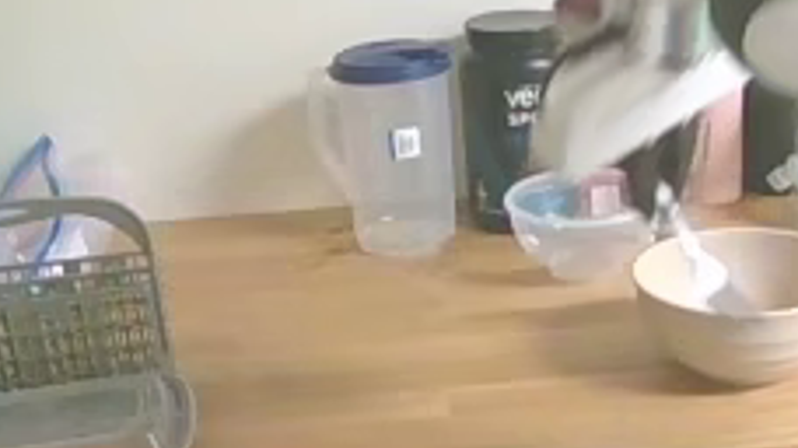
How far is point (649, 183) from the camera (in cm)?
93.8
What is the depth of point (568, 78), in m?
0.814
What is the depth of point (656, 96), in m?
0.868
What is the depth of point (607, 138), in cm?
85.6
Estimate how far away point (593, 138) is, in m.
0.846
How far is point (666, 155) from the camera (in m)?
0.930
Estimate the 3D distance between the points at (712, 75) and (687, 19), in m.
0.099
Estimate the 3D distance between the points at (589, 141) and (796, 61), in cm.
18.3
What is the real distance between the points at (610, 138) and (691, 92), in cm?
6.9
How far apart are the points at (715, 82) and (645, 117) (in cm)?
6.2
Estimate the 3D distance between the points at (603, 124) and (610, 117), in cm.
0.6
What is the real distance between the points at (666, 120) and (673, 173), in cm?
6.9
